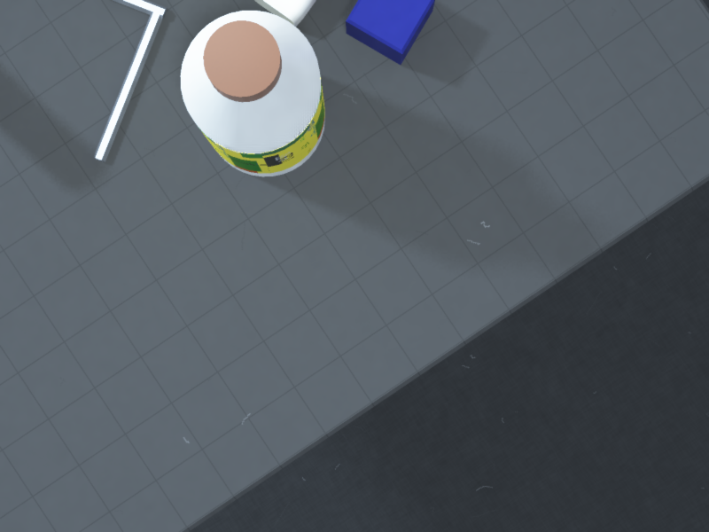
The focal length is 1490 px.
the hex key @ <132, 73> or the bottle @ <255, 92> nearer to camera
bottle
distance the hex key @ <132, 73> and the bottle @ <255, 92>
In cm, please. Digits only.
16.9
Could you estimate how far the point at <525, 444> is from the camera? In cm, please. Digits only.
144.4
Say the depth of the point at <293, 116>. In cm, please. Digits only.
61.5
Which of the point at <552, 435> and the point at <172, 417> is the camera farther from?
point at <552, 435>
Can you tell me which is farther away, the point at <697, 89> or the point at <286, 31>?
point at <697, 89>
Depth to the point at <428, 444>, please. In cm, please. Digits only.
144.4
